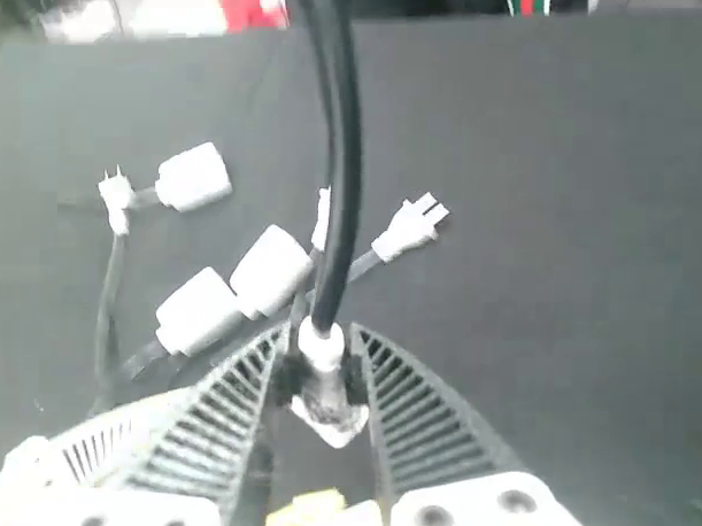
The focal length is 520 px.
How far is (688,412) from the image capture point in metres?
0.251

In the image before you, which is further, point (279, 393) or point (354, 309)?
point (354, 309)

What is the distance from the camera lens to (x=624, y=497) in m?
0.242

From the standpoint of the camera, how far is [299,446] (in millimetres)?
296

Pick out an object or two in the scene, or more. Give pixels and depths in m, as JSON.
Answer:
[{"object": "white two-prong plug", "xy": [324, 395], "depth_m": 0.127}]

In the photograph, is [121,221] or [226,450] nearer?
[226,450]

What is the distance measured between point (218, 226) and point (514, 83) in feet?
0.780

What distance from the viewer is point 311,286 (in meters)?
0.346

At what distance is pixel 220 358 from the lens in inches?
13.23

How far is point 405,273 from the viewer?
32.7 centimetres

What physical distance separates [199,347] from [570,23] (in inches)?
13.73

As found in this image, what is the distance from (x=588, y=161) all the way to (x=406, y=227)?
0.393ft

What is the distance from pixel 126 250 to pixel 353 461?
24.3 cm

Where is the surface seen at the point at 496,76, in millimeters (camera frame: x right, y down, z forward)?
(106, -135, 379)

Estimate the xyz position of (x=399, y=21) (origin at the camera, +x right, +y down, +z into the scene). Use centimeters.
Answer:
(4.0, -20.2, 43.6)

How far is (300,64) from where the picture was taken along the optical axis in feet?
1.470

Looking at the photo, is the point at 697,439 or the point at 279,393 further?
the point at 697,439

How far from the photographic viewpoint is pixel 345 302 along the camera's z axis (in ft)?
1.083
